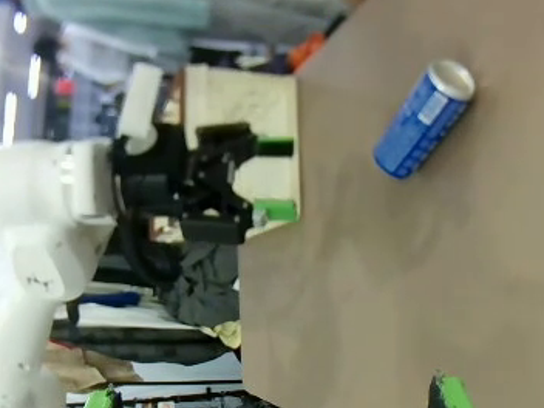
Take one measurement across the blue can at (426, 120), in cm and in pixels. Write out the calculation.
True span: about 4.8 cm
Endpoints: (404, 105), (445, 133)
Span in pixels = sqrt((445 - 404)^2 + (133 - 105)^2) = 50 px
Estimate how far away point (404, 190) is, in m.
0.62
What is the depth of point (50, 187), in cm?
51.1
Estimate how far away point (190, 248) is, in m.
1.91
